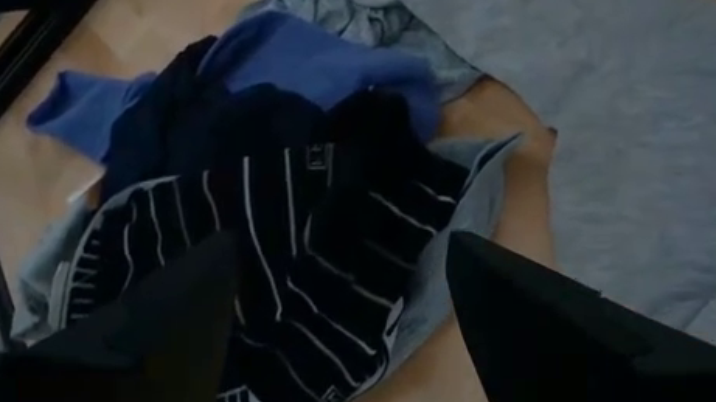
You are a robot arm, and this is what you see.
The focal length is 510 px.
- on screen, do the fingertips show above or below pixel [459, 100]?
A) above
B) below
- B)
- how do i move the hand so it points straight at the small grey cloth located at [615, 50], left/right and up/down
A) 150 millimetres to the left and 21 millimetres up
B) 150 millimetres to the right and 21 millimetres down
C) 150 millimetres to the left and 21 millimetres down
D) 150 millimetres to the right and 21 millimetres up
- D)
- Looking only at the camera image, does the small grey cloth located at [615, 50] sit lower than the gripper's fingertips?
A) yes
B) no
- B)
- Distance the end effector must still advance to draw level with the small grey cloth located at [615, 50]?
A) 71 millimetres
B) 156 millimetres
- B)
